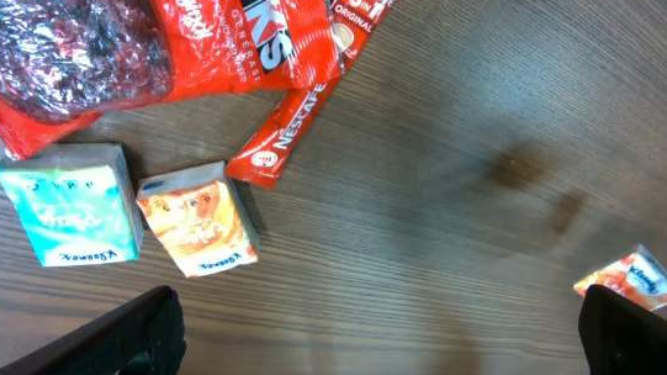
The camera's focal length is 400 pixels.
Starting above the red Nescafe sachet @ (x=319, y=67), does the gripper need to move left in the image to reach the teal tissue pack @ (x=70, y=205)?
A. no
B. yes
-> B.
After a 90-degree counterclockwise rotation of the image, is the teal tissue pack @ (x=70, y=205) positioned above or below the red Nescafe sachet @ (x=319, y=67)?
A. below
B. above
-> A.
